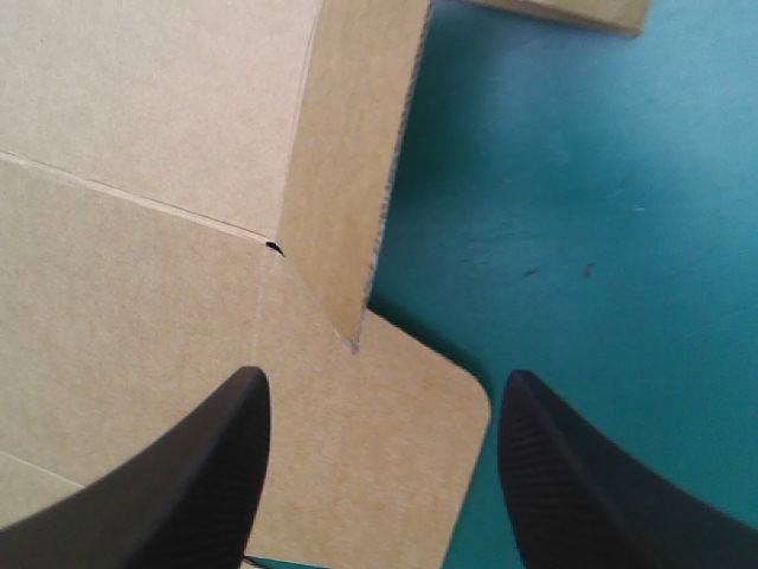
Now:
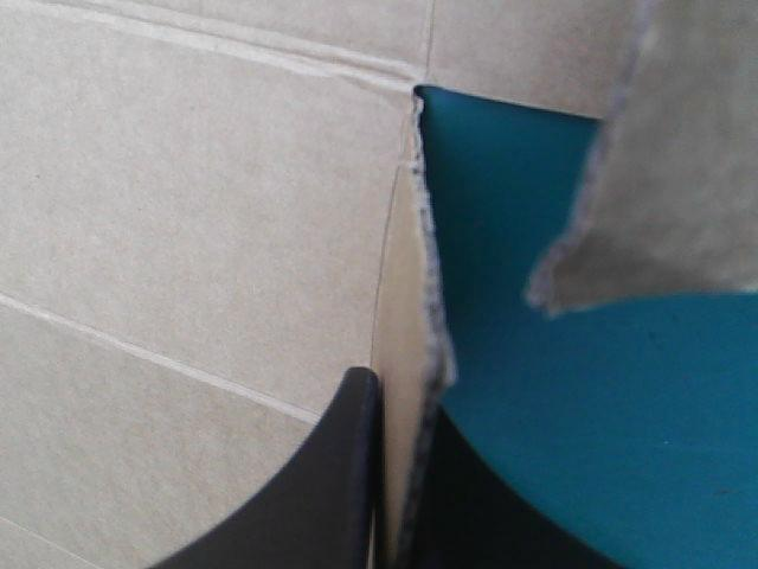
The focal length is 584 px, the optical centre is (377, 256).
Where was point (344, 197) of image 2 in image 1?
[295, 60]
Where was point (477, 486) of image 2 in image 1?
on the gripper
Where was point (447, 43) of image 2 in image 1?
out of view
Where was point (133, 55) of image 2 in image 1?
out of view
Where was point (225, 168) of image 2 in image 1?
[208, 40]
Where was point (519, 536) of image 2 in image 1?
on the gripper
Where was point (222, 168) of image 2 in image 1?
[206, 40]
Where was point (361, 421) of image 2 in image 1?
on the gripper
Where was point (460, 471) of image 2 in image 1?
on the gripper
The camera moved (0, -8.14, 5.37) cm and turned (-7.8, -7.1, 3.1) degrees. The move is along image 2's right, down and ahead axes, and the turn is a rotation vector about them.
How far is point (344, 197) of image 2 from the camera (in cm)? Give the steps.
Same point in image 1: (295, 60)
Lens distortion: small
With the camera's turn undone = (295, 60) rotated by (7.8, 7.1, -3.1) degrees = (352, -27)
Shift in y = -27 - 197 = -224 px
Pixels from centre = -27 - 256 = -283 px
Depth = (focal length * move down - pixels from centre * move ahead) / shift = (584 * (-8.14) - (-283) * 5.37) / (-224) = (-4753.76 - (-1519.71)) / (-224) = -3234.05 / (-224) = 14.4 cm
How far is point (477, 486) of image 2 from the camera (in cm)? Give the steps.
Same point in image 1: it moves with the camera, so can't triangulate
Estimated depth: about 7.7 cm
